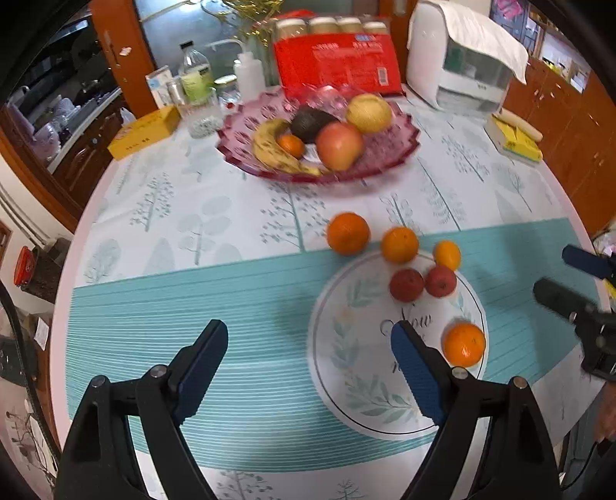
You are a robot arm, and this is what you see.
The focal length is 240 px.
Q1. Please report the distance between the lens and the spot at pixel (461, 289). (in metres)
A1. 0.229

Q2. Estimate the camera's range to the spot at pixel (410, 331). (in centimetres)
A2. 9.9

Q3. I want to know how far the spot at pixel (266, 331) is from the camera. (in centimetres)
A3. 22.3

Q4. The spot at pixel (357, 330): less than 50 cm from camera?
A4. yes

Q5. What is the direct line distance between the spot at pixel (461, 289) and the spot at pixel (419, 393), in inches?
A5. 8.0

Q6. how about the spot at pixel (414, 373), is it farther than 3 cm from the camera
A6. yes

